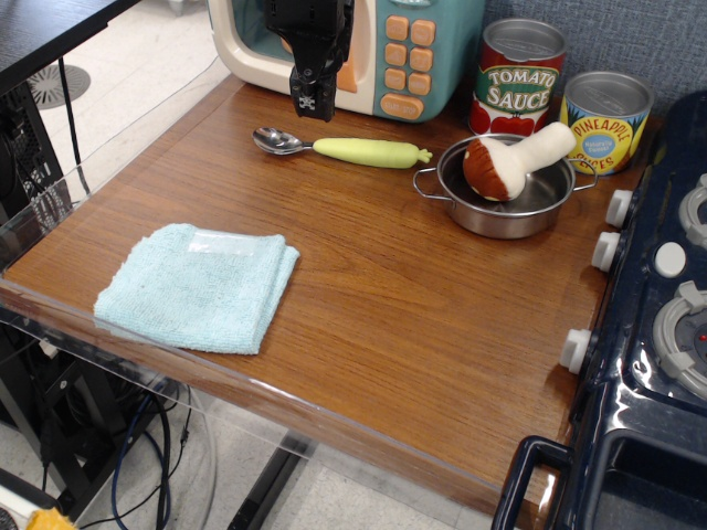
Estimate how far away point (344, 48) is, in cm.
50.4
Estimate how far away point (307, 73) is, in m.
0.427
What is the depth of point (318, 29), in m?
0.433
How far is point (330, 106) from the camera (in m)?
0.464
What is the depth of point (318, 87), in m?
0.444
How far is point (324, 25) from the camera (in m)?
0.430
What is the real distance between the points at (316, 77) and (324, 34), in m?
0.033
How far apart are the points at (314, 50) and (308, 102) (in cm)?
3.3
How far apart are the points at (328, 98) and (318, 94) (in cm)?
0.7
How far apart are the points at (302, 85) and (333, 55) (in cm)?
8.2
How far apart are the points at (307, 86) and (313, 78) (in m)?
0.010
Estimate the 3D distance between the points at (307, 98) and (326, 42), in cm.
3.8
